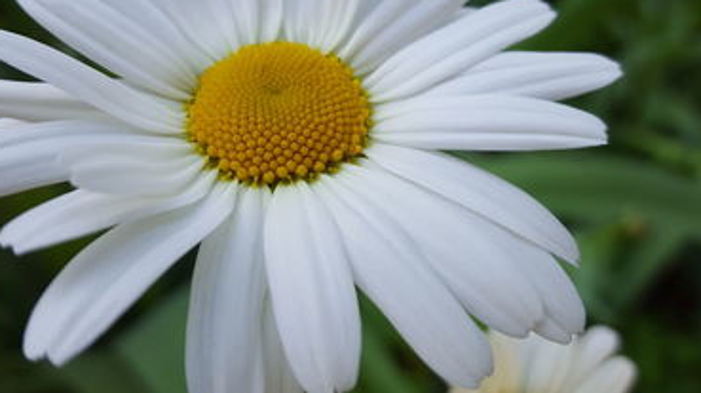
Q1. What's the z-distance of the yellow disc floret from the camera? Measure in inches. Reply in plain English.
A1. 6 inches, roughly.

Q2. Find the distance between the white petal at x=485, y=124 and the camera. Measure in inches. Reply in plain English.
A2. 6 inches or so.

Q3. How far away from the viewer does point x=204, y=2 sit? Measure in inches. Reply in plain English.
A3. 6 inches or so.

